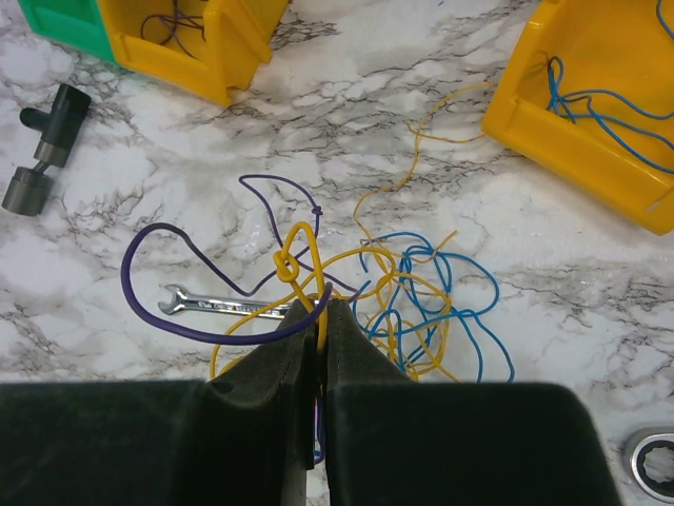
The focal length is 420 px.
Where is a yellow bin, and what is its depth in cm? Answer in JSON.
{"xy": [230, 50], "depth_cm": 29.8}
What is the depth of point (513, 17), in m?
0.290
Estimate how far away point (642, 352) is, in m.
0.239
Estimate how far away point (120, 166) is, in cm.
37.7
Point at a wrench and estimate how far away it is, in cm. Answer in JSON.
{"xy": [183, 300], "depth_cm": 33.2}
